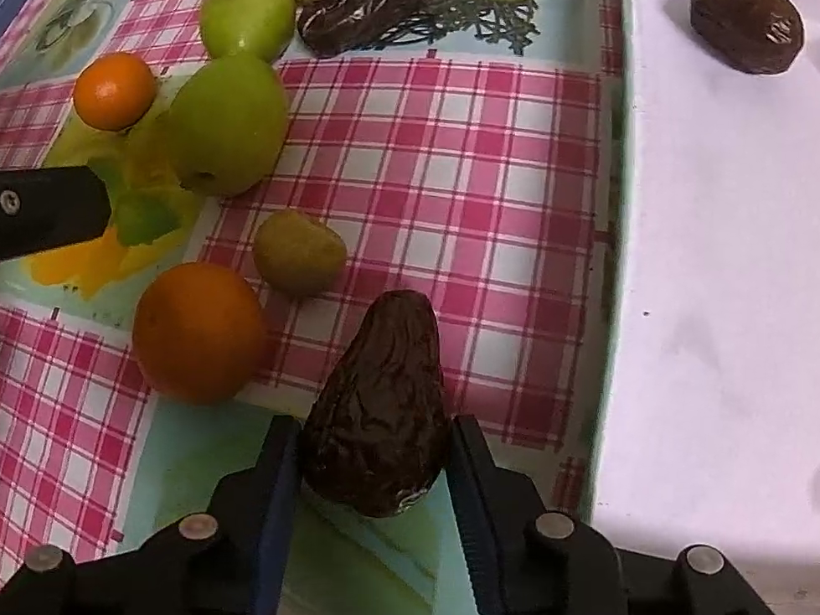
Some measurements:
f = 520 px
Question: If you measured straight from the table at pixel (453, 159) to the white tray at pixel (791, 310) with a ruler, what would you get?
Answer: around 4.3 inches

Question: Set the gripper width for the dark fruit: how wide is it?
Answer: around 1.1 inches

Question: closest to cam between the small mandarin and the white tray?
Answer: the white tray

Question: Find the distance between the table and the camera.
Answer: around 5.8 inches

